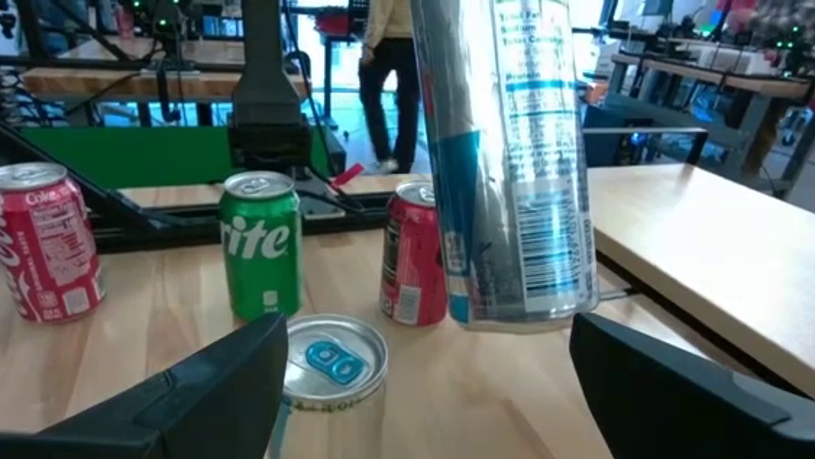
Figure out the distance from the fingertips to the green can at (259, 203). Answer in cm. approximately 28.1 cm
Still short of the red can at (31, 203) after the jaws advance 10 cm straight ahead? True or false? true
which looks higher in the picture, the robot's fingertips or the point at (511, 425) the robot's fingertips
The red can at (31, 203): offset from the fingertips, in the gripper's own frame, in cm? left 27.9 cm; down 2.6 cm; forward 23.6 cm
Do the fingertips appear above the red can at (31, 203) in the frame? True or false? false
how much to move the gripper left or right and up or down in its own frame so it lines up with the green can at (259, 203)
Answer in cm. left 11.7 cm; down 3.1 cm
